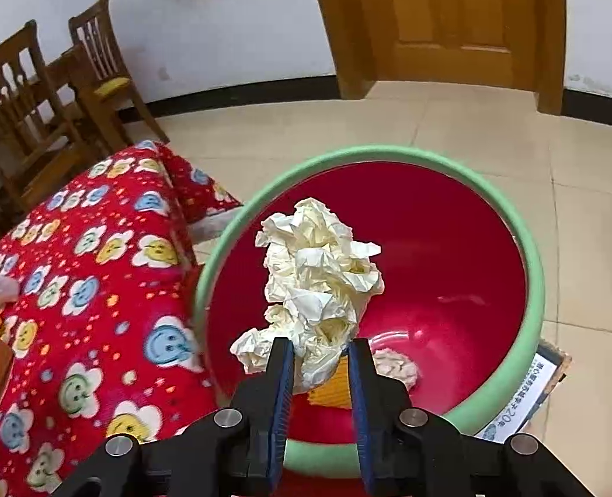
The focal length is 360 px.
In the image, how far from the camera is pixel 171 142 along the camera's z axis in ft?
5.986

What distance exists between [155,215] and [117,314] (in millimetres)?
101

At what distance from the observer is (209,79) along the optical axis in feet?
5.964

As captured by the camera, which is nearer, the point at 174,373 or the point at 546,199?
the point at 174,373

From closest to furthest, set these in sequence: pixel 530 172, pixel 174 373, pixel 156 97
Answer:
pixel 174 373 → pixel 530 172 → pixel 156 97

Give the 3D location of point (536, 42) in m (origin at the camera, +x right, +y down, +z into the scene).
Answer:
(0.952, -0.874, 1.098)

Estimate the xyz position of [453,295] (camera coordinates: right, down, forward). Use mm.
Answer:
(155, 49, 357)

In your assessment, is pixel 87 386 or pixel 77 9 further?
pixel 77 9

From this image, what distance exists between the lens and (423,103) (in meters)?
1.389

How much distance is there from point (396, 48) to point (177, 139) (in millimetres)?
1213

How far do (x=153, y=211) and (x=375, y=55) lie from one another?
159.8 centimetres

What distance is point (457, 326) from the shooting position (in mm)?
376

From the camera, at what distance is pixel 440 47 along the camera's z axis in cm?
135.4

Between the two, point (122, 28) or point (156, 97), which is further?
point (156, 97)

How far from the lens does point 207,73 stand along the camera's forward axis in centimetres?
179.2

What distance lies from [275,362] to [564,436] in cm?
69.7

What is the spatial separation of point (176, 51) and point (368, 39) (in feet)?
3.490

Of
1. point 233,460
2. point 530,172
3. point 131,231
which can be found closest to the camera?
point 233,460

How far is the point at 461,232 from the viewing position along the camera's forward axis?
0.280m

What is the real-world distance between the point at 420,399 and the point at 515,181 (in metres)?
0.876

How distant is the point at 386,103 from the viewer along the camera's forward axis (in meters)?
1.459

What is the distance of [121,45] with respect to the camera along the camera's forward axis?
1.824 metres

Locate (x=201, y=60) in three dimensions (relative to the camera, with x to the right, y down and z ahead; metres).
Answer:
(-0.582, -1.027, 1.729)
